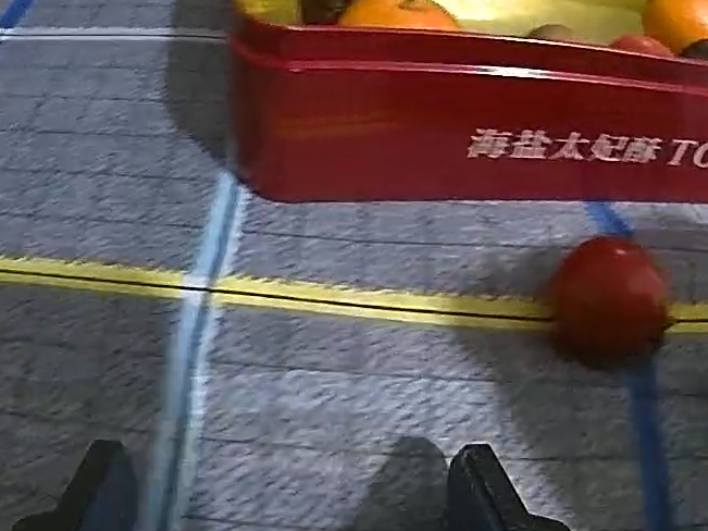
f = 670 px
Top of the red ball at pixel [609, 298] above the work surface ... 23 millimeters.
